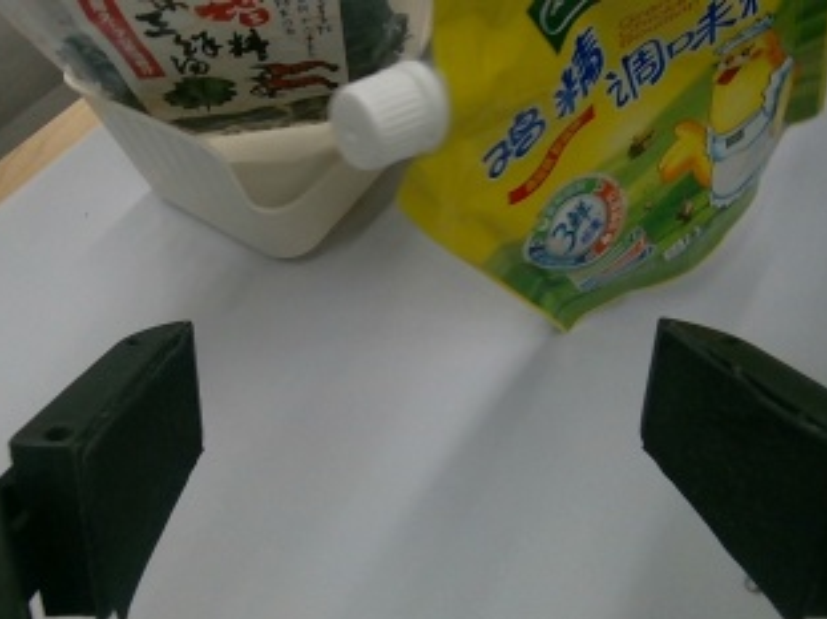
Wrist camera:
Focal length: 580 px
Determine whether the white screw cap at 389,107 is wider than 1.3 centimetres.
yes

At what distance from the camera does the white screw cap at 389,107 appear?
about 12.6 centimetres

